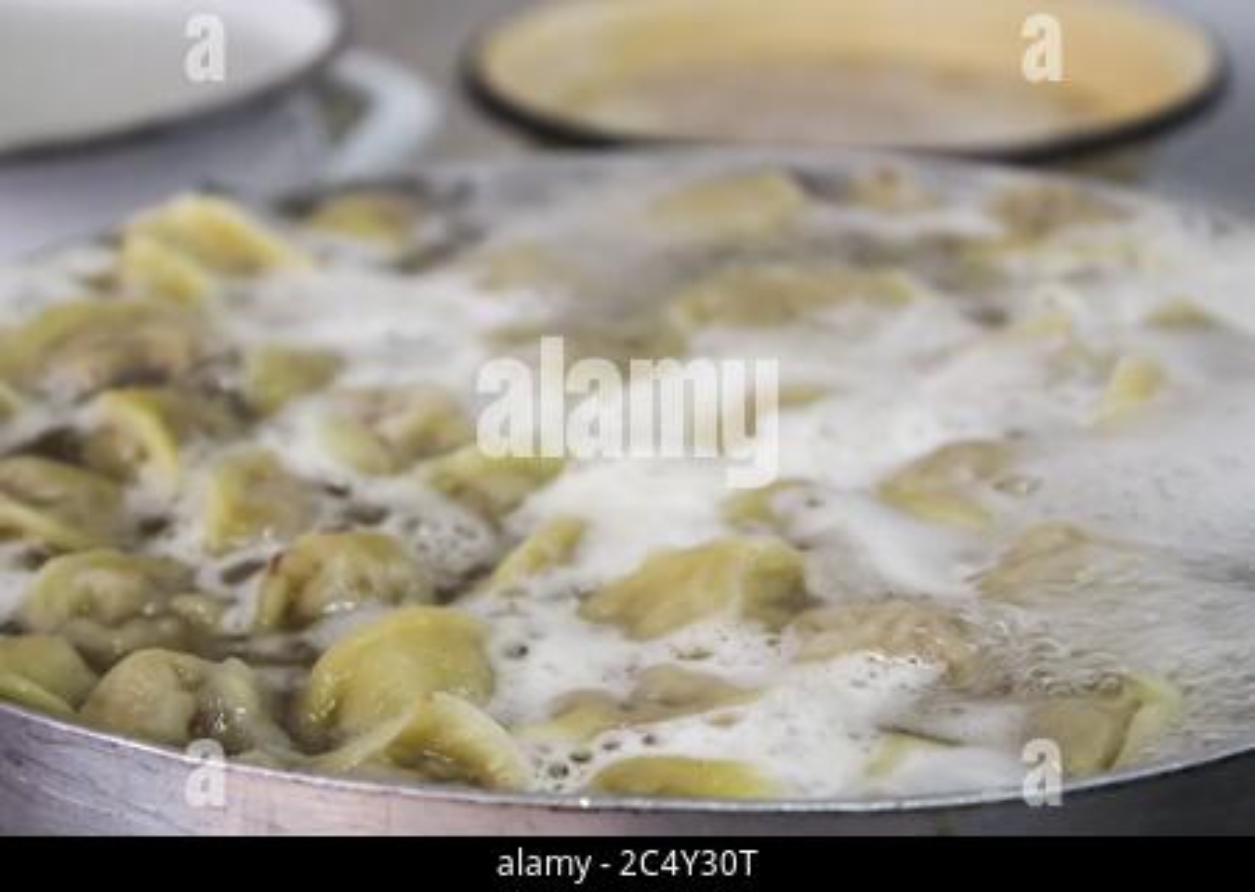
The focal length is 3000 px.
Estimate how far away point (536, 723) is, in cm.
63.2
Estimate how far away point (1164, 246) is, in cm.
83.1
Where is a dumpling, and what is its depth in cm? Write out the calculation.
Location: (782, 294)
Edge pixels: (673, 305), (910, 282)
Apparent size = √((910 − 673)² + (305 − 282)²) = 238 px
Physical size ≈ 6.5 cm
Distance from the camera = focal length × physical size ÷ apparent size = 3000 × 6.5 ÷ 238 = 81.9 cm
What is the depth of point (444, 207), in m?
0.880
